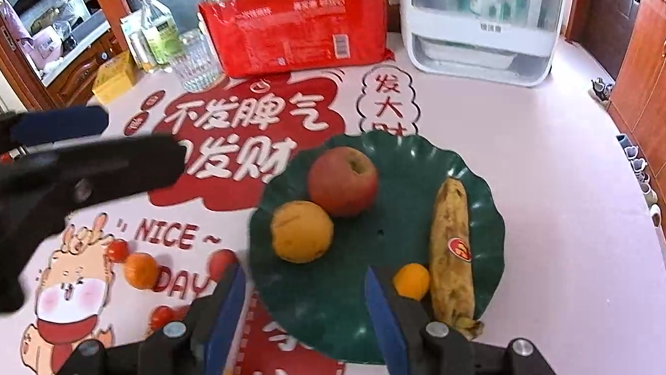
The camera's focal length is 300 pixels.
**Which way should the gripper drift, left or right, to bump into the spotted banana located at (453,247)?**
right

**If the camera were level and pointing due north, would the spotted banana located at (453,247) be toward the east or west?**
east

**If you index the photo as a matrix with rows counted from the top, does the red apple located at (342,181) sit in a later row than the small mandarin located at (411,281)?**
no

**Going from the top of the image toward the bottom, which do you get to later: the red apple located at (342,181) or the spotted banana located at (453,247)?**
the spotted banana

